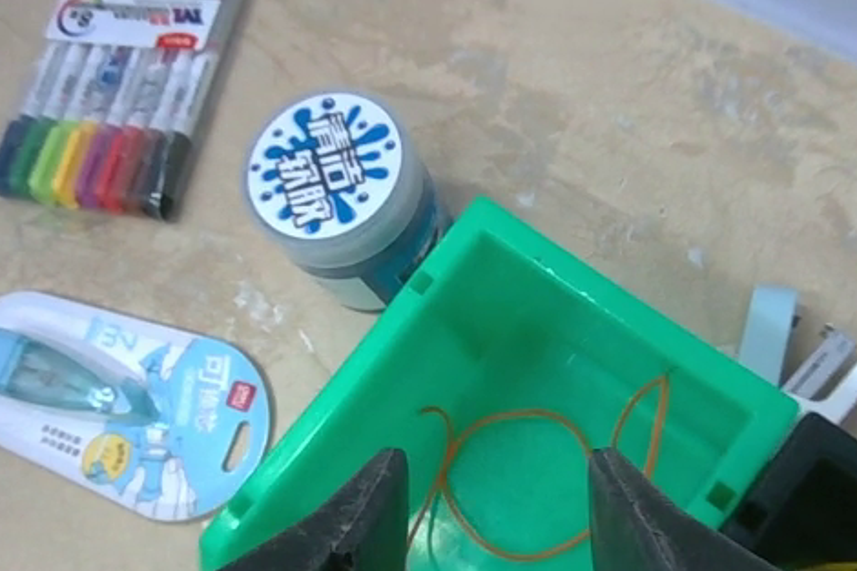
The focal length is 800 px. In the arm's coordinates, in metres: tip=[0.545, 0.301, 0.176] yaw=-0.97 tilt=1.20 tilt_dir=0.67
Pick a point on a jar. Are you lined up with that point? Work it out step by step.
Jar: at (336, 177)
Where the gripper would land, going straight down: (572, 544)
Offset right in the image ≈ -0.074 m
Offset up in the image ≈ 0.121 m
Image right, in the arm's axes = (cos(yaw), sin(yaw)) = (cos(-0.97), sin(-0.97)) = (0.565, -0.825)
Image up, in the arm's axes = (-sin(yaw), cos(yaw)) = (0.825, 0.565)
Move = offset right × image right + offset up × image up = -0.074 × (0.565, -0.825) + 0.121 × (0.825, 0.565) = (0.058, 0.129) m
Goal = tip + move = (0.545, 0.301) + (0.058, 0.129) = (0.603, 0.430) m
Distance to move = √(0.058² + 0.129²) = 0.141 m
Lined up (within 0.02 m)? 0.141 ≥ 0.02, so no
